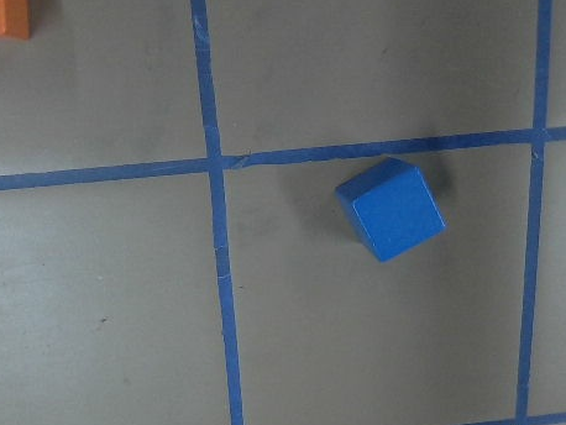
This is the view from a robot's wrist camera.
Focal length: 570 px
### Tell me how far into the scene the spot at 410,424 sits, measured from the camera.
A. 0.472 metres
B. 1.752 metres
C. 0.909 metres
A

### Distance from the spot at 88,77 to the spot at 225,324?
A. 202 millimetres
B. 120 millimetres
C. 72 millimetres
A

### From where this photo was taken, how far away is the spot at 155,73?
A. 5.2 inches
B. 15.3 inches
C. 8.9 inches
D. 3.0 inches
B

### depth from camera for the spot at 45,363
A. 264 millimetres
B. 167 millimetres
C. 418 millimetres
C

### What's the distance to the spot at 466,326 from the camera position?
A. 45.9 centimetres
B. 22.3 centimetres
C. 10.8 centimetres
A

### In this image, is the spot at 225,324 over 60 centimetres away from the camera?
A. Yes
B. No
B

